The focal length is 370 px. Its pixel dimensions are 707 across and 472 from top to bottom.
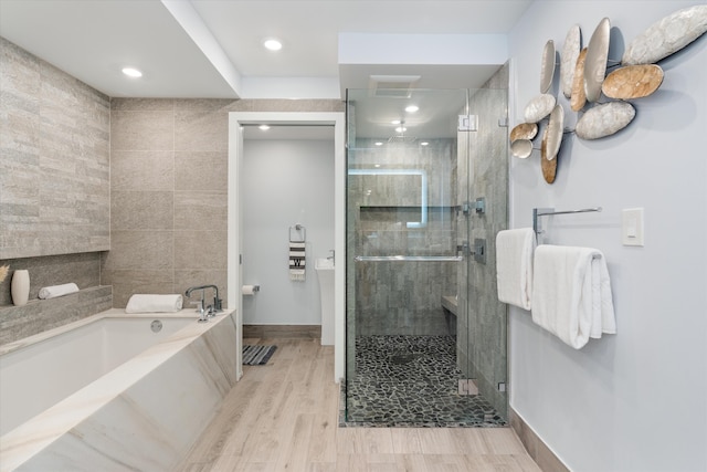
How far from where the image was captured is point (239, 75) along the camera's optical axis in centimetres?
301

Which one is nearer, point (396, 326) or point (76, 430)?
point (76, 430)

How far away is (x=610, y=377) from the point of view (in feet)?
4.76

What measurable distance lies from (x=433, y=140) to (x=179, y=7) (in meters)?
1.60

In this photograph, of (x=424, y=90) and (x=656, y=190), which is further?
(x=424, y=90)

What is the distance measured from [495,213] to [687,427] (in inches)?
56.5

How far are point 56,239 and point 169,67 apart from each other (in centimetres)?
138

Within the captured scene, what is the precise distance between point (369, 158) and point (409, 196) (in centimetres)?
35

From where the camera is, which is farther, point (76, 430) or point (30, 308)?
point (30, 308)

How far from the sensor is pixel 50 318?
2484 millimetres

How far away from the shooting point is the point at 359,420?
2385 mm

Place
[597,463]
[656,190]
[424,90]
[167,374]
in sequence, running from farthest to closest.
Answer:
[424,90], [167,374], [597,463], [656,190]

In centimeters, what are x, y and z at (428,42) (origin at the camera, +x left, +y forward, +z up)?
(-49, 243, 126)

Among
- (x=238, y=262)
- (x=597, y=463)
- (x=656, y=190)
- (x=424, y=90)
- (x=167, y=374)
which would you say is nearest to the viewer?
(x=656, y=190)

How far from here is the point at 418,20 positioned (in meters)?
2.26

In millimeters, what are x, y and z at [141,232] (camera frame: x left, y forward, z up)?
(1753, 3080, 27)

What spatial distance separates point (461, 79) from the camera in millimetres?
2654

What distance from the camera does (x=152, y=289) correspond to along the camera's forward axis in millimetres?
3094

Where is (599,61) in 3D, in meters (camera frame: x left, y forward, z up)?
(-0.92, 1.39, 0.65)

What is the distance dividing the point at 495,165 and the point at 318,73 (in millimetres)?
1600

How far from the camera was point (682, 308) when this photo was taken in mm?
1135

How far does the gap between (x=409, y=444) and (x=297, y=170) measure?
3035 millimetres

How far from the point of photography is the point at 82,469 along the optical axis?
4.38 feet
